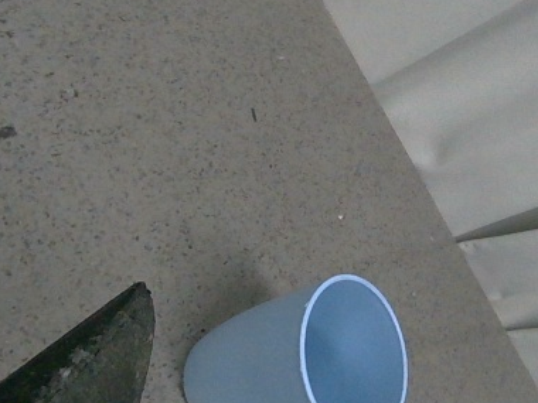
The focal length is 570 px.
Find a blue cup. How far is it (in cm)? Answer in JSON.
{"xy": [298, 388], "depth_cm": 23.7}
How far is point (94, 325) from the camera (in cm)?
8.6
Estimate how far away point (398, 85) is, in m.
0.57
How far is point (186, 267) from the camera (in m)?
0.33
